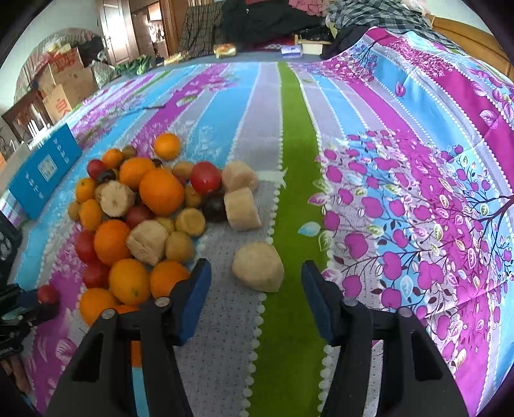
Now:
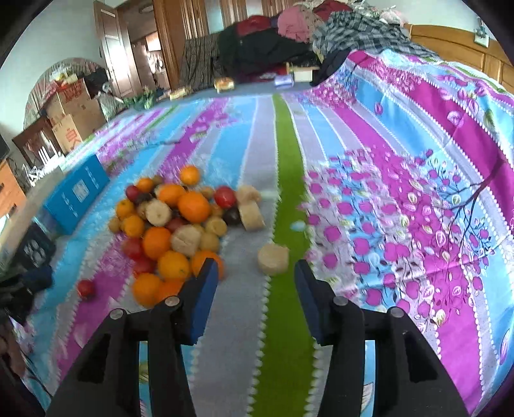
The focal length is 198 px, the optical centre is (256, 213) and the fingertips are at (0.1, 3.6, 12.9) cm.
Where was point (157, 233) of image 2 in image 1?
[110, 229]
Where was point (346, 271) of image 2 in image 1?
[372, 302]
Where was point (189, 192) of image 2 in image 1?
[159, 169]
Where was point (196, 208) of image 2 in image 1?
[161, 194]
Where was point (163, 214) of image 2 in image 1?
[119, 200]
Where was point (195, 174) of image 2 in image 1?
[172, 145]
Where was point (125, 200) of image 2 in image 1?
[85, 179]
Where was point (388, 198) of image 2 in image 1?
[420, 197]
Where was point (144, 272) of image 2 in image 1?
[94, 282]
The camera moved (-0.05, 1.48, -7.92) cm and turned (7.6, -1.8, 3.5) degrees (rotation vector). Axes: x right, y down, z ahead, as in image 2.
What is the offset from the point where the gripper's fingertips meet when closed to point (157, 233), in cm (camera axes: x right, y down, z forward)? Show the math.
In image 1: (110, 229)
Lens distortion: too large to triangulate
Depth ≈ 21.2 cm
Right of the camera ≈ -11.7 cm
Down from the camera ≈ 2.4 cm
From the fingertips = (right, down, depth) - fingertips = (-11.7, 2.4, 21.2) - (0.1, 3.6, 12.9) = (-11.8, -1.2, 8.3) cm
If I closed now, would that point be between the fingertips? no
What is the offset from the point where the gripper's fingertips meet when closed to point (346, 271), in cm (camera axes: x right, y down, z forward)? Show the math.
In image 1: (372, 302)
Lens distortion: too large to triangulate
Depth ≈ 18.3 cm
Right of the camera ≈ 9.3 cm
Down from the camera ≈ 6.0 cm
From the fingertips = (right, down, depth) - fingertips = (9.3, 6.0, 18.3) - (0.1, 3.6, 12.9) = (9.2, 2.4, 5.4) cm
If I closed now, would that point be between the fingertips? no
